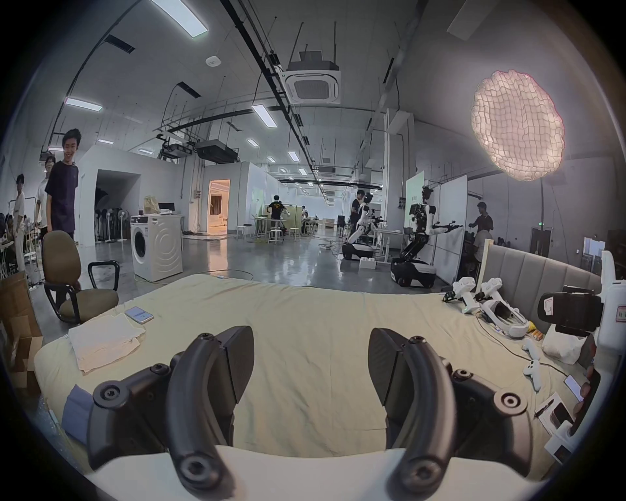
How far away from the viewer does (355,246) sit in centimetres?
395.7

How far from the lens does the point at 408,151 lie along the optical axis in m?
5.09

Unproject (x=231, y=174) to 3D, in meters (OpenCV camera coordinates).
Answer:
(-3.194, -2.979, 6.404)

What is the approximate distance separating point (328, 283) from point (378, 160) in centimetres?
584.1

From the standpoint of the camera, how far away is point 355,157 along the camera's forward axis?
23.824 feet

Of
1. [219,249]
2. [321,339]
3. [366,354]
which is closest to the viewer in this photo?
[366,354]

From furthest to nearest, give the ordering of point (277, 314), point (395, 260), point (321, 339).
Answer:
1. point (395, 260)
2. point (277, 314)
3. point (321, 339)

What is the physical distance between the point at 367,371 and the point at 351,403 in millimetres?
122

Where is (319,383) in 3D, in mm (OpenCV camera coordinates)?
(14, 321, 374)

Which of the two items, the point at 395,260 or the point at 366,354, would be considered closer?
the point at 366,354

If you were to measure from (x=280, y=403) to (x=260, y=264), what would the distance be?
3.20 meters

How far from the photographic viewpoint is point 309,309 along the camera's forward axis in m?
0.77

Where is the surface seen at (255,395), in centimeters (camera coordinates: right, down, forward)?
(-12.8, 32.0, 31.6)

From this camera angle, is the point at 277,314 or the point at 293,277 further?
the point at 293,277

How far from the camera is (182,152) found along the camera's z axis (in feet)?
16.98

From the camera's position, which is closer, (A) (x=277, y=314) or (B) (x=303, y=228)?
(A) (x=277, y=314)

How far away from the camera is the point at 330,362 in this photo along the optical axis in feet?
1.49

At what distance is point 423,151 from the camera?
549.9 cm

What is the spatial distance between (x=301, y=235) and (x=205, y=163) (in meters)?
5.10

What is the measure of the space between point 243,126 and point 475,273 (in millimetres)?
8149

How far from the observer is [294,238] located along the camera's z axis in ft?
21.55

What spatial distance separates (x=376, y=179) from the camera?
681.4 cm

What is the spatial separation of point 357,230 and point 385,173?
301.6 cm
